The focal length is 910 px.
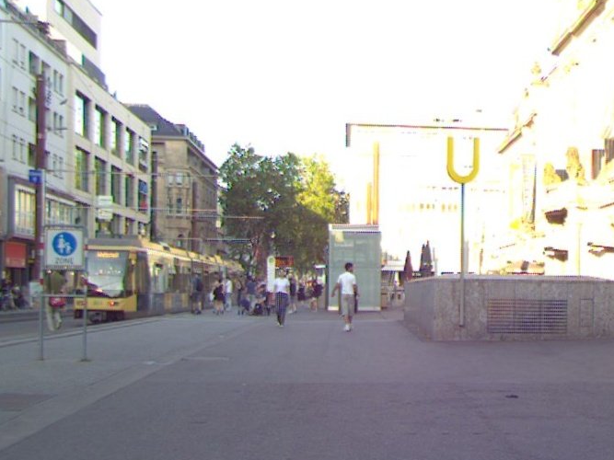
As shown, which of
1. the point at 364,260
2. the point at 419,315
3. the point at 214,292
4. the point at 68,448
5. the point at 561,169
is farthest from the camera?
the point at 561,169

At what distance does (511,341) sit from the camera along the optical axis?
59.1 feet

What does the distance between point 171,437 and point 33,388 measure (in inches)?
150

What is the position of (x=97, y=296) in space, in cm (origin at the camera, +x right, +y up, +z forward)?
(-750, -241, 3479)

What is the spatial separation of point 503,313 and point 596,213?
33.7m

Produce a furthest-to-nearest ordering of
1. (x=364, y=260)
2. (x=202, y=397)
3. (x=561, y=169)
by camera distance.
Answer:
(x=561, y=169) > (x=364, y=260) > (x=202, y=397)

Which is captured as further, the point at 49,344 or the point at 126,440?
the point at 49,344

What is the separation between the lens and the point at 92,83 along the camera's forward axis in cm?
8458

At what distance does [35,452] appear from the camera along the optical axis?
25.1 feet

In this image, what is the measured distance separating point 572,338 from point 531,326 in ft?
6.42

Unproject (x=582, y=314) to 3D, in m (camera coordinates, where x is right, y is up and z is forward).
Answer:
(6.40, -1.86, 20.28)

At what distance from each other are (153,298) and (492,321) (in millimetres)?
21521

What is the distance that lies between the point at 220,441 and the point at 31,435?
5.73 feet

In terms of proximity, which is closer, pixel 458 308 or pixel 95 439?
pixel 95 439

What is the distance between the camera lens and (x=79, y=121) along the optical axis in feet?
270

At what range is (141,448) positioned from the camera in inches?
306

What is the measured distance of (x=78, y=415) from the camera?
9.40 m

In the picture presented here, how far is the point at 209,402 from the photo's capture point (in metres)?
10.1

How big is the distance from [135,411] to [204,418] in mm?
877

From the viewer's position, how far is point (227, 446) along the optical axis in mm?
7692

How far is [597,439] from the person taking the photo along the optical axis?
25.6ft

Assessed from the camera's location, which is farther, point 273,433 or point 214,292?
point 214,292

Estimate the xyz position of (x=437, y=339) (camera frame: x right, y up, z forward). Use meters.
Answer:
(2.75, -2.18, 18.62)
